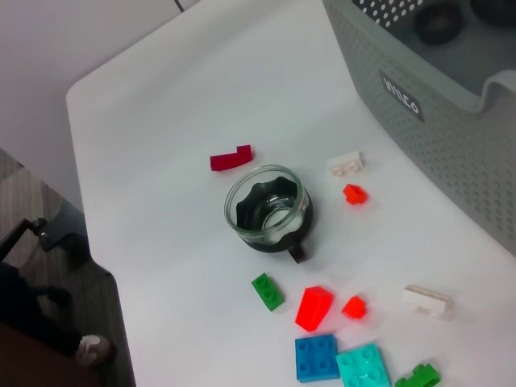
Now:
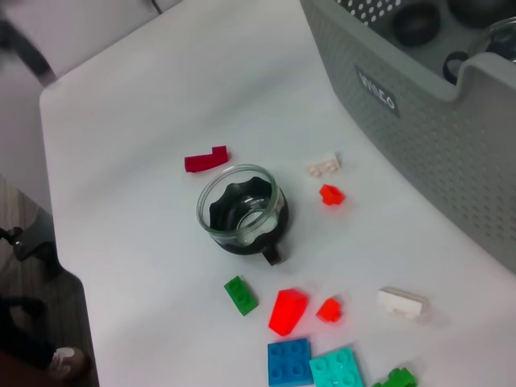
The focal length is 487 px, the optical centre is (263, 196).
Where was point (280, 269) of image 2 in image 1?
[305, 267]
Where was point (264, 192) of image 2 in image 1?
[288, 191]
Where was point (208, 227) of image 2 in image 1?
[235, 226]
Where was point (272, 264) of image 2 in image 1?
[297, 261]
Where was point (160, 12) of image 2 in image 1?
[181, 10]
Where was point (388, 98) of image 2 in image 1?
[412, 104]
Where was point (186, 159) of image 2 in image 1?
[211, 158]
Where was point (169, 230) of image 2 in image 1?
[197, 228]
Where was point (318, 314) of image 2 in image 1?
[343, 311]
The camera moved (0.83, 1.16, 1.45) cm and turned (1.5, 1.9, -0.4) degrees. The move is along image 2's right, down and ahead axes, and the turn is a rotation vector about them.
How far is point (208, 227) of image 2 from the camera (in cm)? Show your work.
In image 1: (235, 226)
Lens distortion: small
With the camera's turn undone = (235, 226) rotated by (-1.5, -1.9, 0.4) degrees = (218, 239)
Parallax in y = 239 - 227 = 12 px
Pixels from centre = 239 - 196 = 43 px
Depth = (focal length * move down - pixels from centre * move ahead) / parallax = (487 * 1.16 - 43 * 1.45) / 12 = (564.92 - 62.35) / 12 = 502.57 / 12 = 41.9 cm
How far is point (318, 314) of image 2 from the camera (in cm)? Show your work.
In image 1: (343, 311)
Lens distortion: small
With the camera's turn undone = (343, 311) rotated by (-1.5, -1.9, 0.4) degrees = (326, 324)
Parallax in y = 324 - 314 = 10 px
Pixels from centre = 324 - 196 = 128 px
Depth = (focal length * move down - pixels from centre * move ahead) / parallax = (487 * 1.16 - 128 * 1.45) / 10 = (564.92 - 185.6) / 10 = 379.32 / 10 = 37.9 cm
